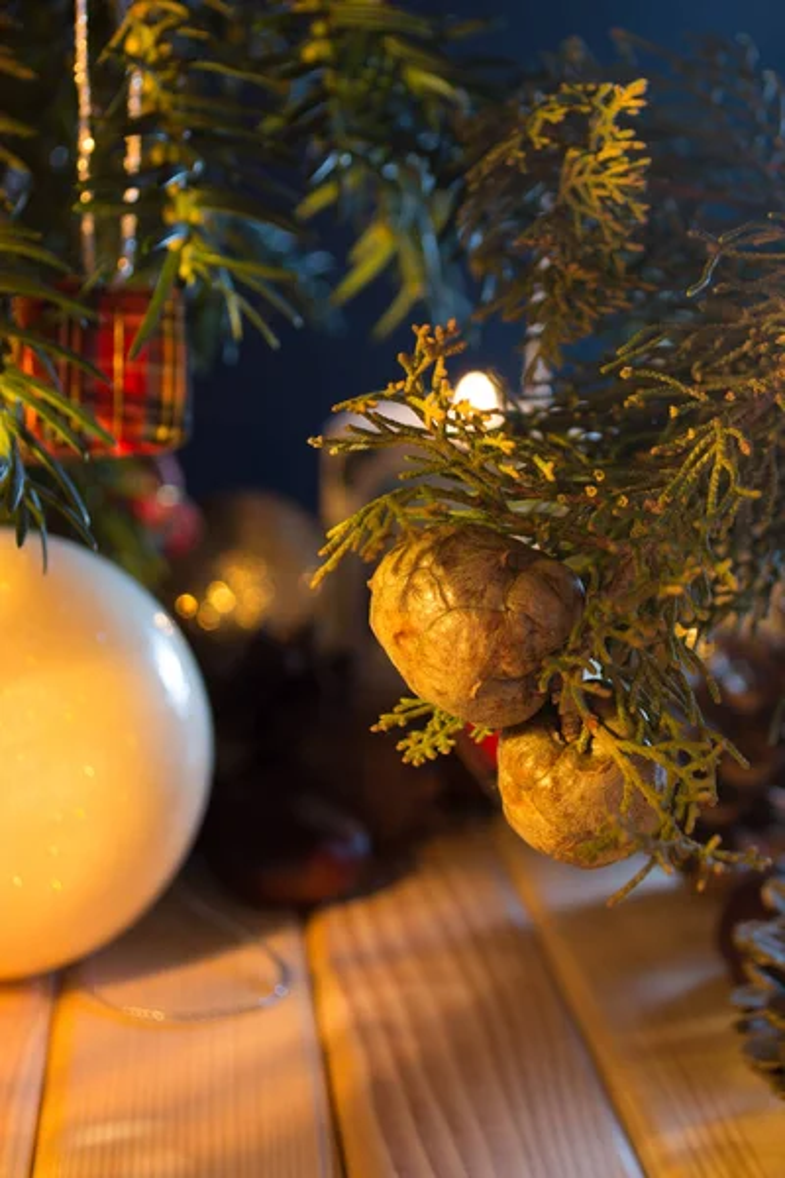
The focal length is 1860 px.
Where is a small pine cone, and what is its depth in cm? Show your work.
Pixel: (473, 619)
Opposite edges: (385, 556), (544, 697)
Apparent span = sqrt((544 - 385)**2 + (697 - 556)**2) = 213 px
Actual span ~ 3.0 cm
Depth = focal length * actual span / apparent span = 1860 * 3.0 / 213 = 26.2 cm
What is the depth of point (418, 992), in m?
0.363
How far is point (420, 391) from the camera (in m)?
0.265
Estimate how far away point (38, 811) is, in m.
0.325
